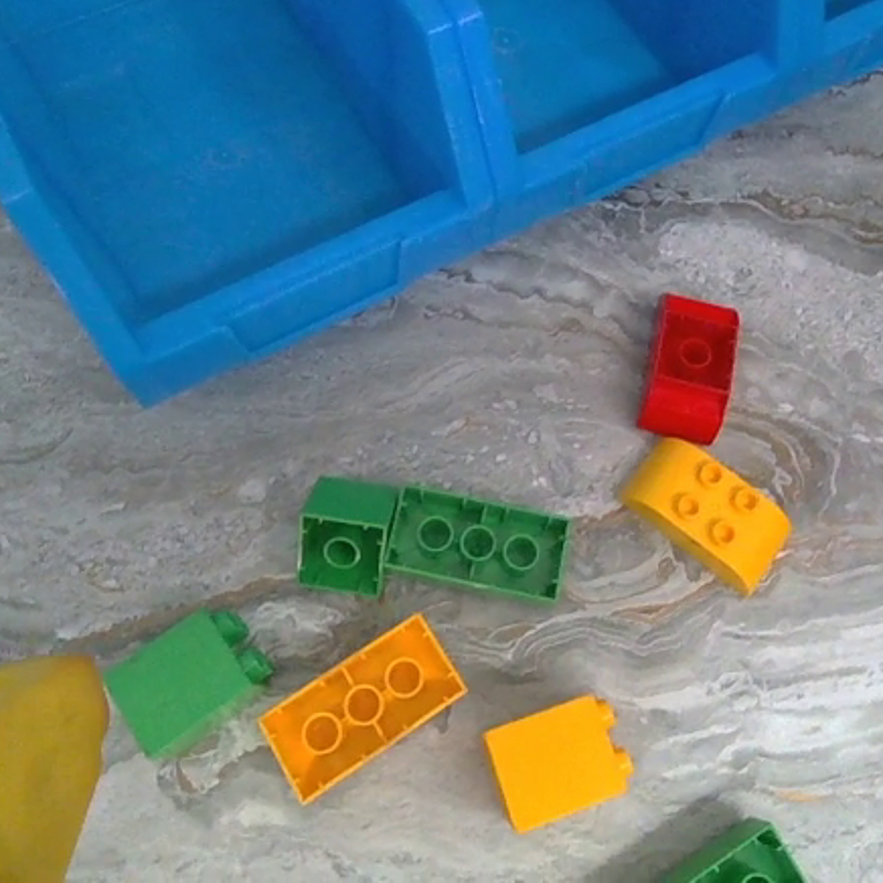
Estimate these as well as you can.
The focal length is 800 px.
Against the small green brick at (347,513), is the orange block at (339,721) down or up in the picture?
down
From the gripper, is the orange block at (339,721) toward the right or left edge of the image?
left
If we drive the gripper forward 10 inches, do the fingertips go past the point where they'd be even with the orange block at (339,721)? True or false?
True.
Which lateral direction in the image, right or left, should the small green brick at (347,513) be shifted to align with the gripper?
right
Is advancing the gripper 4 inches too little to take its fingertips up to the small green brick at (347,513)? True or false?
True.
